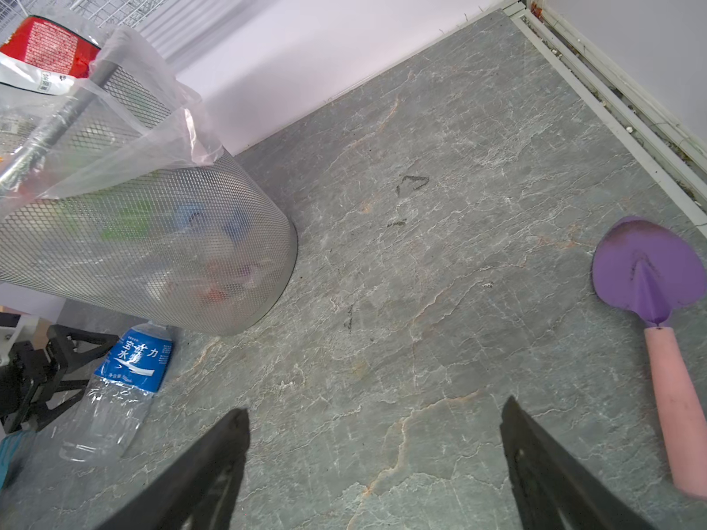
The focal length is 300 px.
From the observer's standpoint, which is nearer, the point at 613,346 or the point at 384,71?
the point at 613,346

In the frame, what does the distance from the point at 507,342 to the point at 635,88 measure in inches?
15.08

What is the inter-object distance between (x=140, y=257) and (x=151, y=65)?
168mm

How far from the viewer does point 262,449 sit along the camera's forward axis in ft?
1.164

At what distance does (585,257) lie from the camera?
0.907 ft

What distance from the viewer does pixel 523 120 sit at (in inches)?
14.75

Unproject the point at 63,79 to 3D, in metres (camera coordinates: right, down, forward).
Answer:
(-0.256, -0.154, 0.280)

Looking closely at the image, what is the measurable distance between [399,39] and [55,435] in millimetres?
912

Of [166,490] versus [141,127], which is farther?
[141,127]

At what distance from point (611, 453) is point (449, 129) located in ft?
1.291

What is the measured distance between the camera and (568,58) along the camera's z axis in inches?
15.89

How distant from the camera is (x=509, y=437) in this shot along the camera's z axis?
0.088 m

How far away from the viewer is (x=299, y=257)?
1.512 ft

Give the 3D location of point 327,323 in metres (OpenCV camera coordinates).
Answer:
(-0.031, 0.069, 0.386)

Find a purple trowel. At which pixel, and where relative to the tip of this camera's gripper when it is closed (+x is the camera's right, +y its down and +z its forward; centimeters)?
[651,270], offset (23.9, -4.3, 13.1)

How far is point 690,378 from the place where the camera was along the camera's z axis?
0.209 m

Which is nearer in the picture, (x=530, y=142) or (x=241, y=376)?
(x=530, y=142)

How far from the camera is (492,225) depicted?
33.5cm
